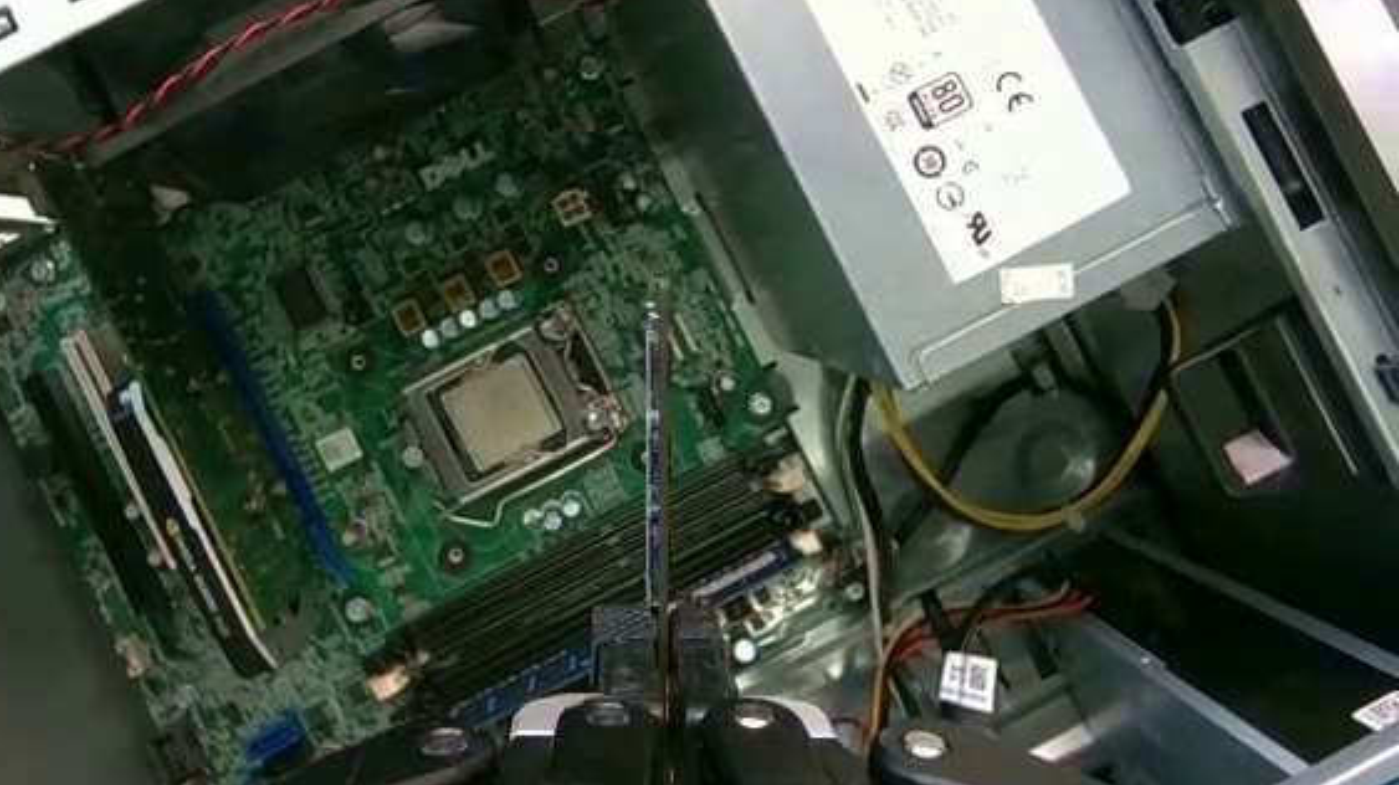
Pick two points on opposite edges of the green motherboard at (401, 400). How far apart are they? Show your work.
Actual span: about 24.6 cm
Edges: (52, 509), (726, 300)
Span in pixels = sqrt((726 - 52)^2 + (509 - 300)^2) = 706 px
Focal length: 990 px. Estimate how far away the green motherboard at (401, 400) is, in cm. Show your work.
Depth = focal length * actual span / span in pixels = 990 * 24.6 / 706 = 34.5 cm
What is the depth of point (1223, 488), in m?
0.20
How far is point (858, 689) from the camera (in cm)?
34.6
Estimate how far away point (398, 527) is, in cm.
34.1
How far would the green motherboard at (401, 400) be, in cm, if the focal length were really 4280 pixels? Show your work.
Depth = focal length * actual span / span in pixels = 4280 * 24.6 / 706 = 149.1 cm
